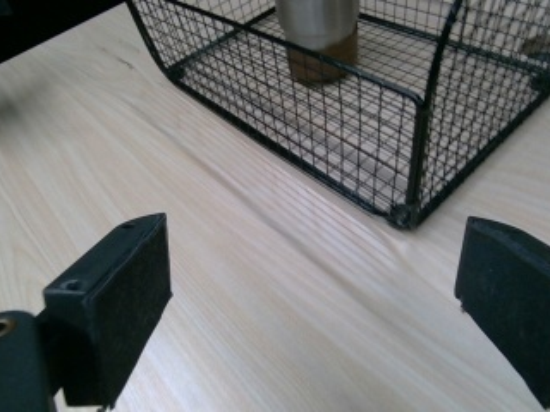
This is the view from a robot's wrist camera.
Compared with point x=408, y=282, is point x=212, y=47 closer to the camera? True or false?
false
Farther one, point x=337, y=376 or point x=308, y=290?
point x=308, y=290
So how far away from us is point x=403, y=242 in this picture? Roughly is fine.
24 centimetres
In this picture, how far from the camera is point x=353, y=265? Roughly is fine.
23 centimetres
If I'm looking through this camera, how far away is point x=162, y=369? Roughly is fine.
21 centimetres
